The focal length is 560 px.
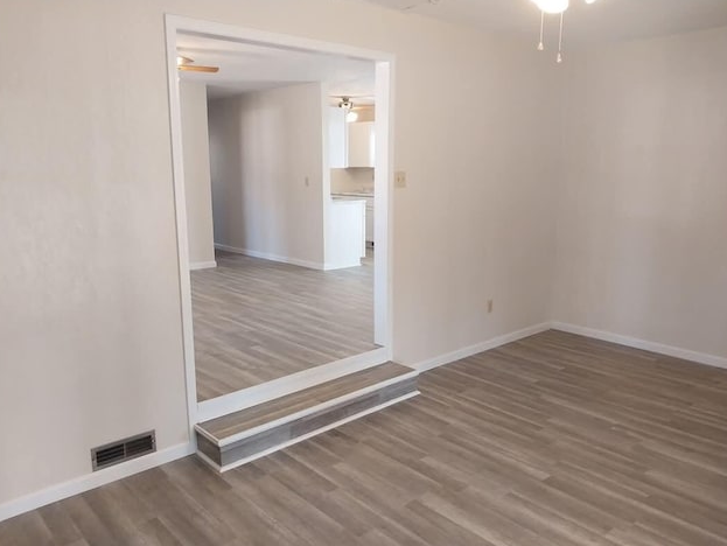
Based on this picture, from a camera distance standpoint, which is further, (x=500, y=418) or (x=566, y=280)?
(x=566, y=280)

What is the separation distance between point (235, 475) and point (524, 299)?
3.15 m

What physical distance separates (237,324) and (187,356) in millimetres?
1941

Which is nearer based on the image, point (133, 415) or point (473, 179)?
point (133, 415)

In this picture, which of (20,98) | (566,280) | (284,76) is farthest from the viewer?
(284,76)

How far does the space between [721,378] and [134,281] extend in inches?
160

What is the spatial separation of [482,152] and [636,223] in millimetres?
1486

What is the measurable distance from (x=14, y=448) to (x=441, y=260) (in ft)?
9.50

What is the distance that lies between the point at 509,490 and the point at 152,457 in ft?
5.92

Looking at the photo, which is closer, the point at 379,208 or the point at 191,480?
the point at 191,480

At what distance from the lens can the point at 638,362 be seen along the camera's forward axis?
4.48 metres

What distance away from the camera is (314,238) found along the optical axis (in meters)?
7.48

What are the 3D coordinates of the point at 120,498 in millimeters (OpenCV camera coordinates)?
(-1138, 1059, 2633)

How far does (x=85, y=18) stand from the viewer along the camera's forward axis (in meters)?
2.45

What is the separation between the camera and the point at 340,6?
3.34 metres

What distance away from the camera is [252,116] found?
819 centimetres

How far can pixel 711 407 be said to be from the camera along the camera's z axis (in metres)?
3.63

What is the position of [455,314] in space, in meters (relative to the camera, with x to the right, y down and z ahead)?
(0.72, 0.33, 4.42)

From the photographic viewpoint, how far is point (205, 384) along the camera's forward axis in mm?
3516

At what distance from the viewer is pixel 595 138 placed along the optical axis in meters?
4.88

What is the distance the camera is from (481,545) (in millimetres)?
2310

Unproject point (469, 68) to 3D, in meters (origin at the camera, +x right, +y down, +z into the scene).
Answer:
(0.79, -1.52, 4.19)

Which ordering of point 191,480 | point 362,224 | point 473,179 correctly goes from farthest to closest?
1. point 362,224
2. point 473,179
3. point 191,480
